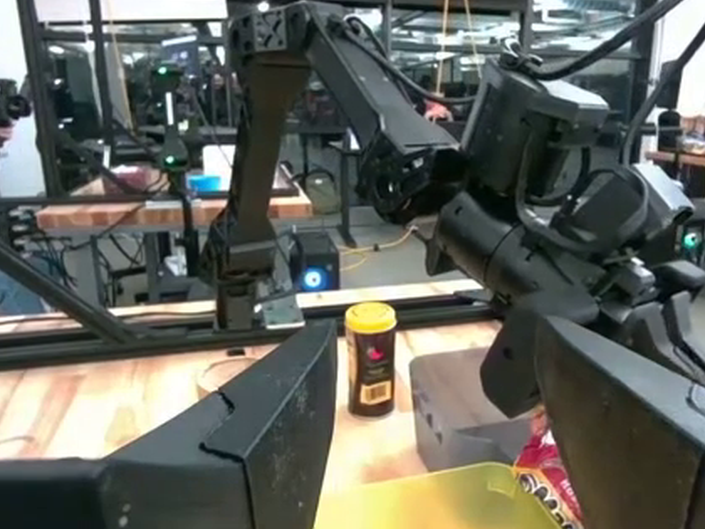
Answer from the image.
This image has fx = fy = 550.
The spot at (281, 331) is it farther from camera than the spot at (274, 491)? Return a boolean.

true

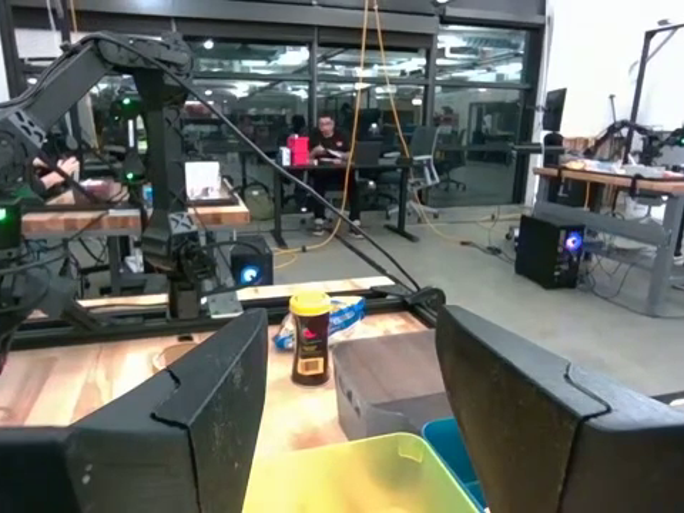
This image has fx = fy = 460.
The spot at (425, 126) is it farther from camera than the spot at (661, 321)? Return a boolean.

true

